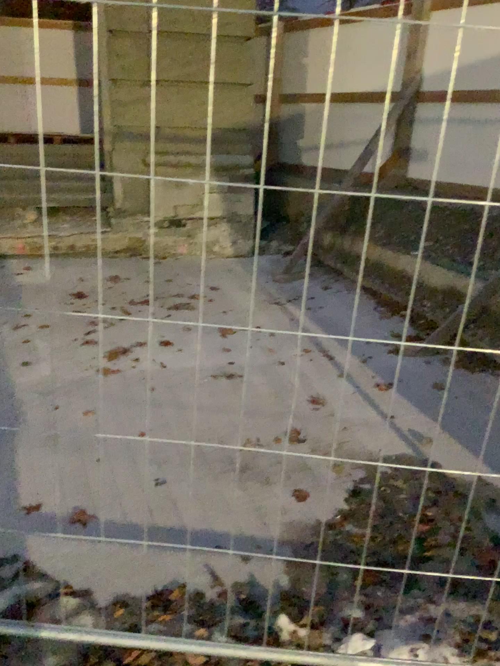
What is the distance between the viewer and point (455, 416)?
318cm

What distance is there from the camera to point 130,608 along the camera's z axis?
5.92 feet

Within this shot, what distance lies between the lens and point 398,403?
10.7 feet

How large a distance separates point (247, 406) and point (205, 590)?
1301 millimetres

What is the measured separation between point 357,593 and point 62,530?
1122mm

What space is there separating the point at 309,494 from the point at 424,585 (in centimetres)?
64

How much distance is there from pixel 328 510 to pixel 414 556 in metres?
0.41

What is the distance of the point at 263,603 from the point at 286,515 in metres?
0.49

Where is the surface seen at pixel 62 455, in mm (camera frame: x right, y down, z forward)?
(-878, 611, 2592)

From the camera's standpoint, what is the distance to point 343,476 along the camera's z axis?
2596mm

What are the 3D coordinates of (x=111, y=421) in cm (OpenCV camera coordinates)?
(-71, 49, 284)

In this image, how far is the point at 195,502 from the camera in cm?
235

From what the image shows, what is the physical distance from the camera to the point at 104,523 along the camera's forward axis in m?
2.18

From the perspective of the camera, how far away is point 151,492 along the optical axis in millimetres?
2373

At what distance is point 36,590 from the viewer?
1854 millimetres

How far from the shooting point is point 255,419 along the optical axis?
302 centimetres

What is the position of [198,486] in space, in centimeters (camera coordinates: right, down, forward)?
(-23, 71, 244)
